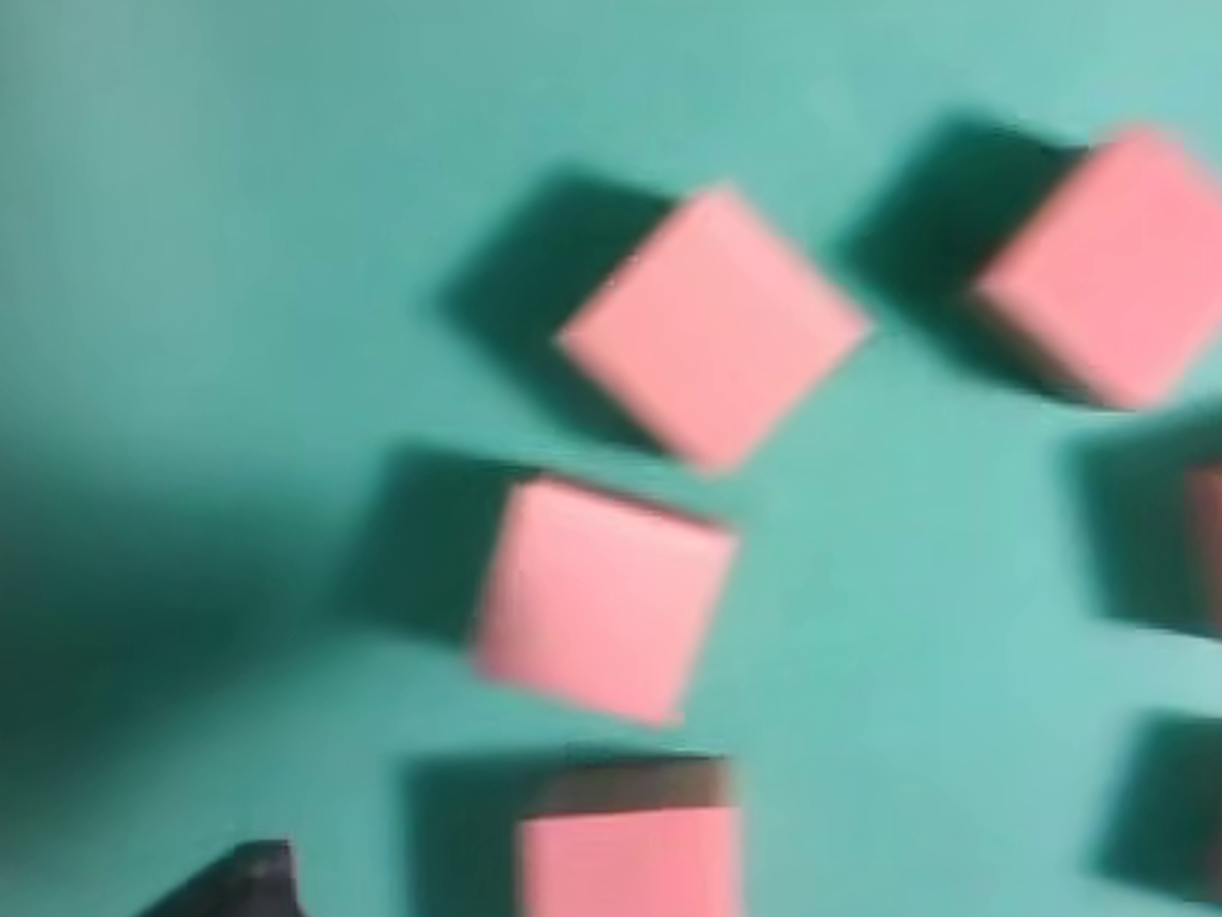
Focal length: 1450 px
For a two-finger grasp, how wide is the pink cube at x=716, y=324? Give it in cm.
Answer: About 3.3 cm.
